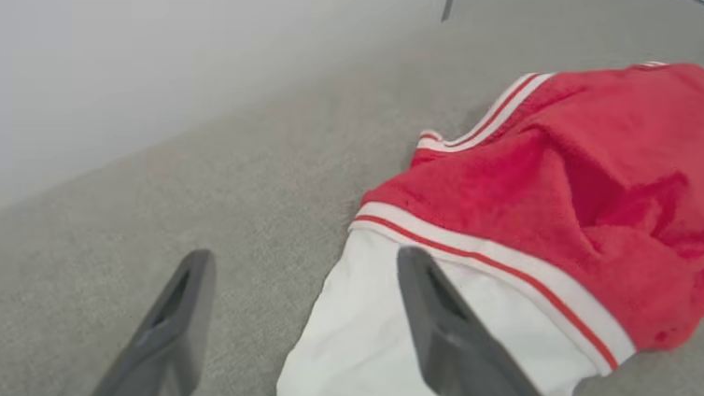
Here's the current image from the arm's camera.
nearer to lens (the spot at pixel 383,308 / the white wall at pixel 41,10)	the spot at pixel 383,308
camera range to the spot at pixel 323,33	0.518 m
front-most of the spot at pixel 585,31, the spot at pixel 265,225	the spot at pixel 265,225
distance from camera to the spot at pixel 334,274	0.249 m
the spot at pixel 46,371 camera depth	0.201 m
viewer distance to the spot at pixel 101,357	0.209 m
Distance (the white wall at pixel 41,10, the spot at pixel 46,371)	0.254 m
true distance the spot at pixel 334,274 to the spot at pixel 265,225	0.053 m
